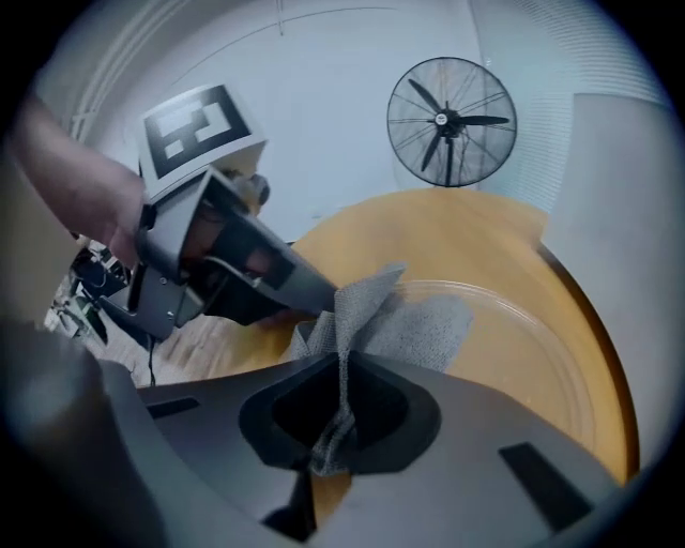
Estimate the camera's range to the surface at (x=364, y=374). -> The estimated depth of the surface at (x=364, y=374) from the camera is 7.9cm.
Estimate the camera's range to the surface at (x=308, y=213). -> The estimated depth of the surface at (x=308, y=213) from the camera is 144.3cm.
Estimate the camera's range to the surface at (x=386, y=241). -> The estimated depth of the surface at (x=386, y=241) from the camera is 24.2cm.
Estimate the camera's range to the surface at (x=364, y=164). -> The estimated depth of the surface at (x=364, y=164) from the camera is 112.9cm.
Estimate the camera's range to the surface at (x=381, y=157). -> The estimated depth of the surface at (x=381, y=157) from the camera is 107.9cm.
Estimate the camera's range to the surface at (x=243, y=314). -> The estimated depth of the surface at (x=243, y=314) from the camera is 12.7cm.
